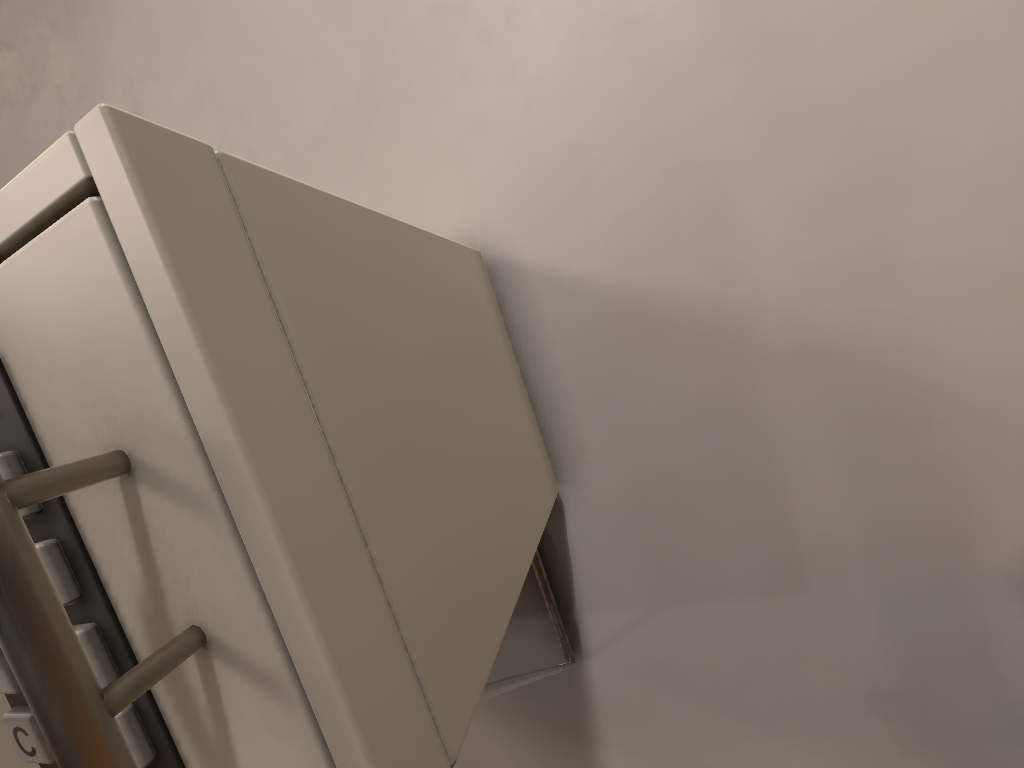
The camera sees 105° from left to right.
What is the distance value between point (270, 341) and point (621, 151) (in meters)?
0.340

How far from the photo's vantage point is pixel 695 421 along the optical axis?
1.229 feet

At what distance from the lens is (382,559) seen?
6.22 inches

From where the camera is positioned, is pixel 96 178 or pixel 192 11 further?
pixel 192 11

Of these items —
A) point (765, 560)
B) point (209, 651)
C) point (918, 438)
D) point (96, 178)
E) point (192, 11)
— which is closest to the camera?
point (96, 178)

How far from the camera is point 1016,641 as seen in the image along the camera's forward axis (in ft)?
1.098

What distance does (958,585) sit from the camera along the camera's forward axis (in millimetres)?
339

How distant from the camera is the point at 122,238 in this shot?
11.6cm

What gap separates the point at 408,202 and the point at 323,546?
0.376m

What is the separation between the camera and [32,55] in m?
0.523

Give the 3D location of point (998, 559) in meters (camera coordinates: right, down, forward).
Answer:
(0.406, 0.146, 0.328)

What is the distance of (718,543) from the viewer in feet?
1.277

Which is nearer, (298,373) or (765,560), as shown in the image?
(298,373)

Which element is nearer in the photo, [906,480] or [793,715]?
[906,480]

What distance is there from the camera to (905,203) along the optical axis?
30.3 cm

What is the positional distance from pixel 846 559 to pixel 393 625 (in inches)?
16.29

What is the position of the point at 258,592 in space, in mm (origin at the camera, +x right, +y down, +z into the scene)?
(-83, 69, 129)

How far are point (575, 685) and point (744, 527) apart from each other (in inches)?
10.94

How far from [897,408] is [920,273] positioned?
0.109 metres

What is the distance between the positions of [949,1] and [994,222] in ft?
0.519

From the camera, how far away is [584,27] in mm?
341

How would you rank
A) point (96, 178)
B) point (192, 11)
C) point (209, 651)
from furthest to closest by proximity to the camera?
1. point (192, 11)
2. point (209, 651)
3. point (96, 178)

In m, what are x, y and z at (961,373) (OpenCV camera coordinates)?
(0.357, -0.008, 0.313)
